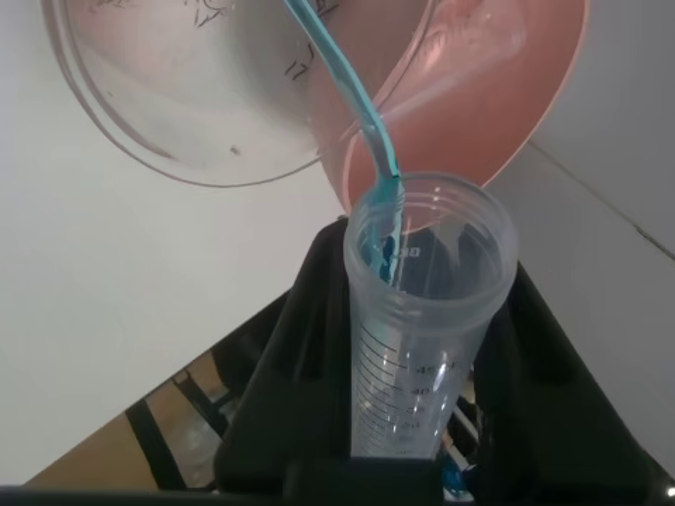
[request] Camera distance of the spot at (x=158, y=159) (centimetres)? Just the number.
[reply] 22.2
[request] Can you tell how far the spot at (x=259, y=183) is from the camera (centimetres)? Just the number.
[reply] 27.4
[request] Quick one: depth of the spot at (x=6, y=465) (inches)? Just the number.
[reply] 12.8
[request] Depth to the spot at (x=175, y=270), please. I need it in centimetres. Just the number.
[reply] 28.4
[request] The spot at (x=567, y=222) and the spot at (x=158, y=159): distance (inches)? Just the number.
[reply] 14.4
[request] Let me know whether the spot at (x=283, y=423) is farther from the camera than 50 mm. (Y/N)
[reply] Y
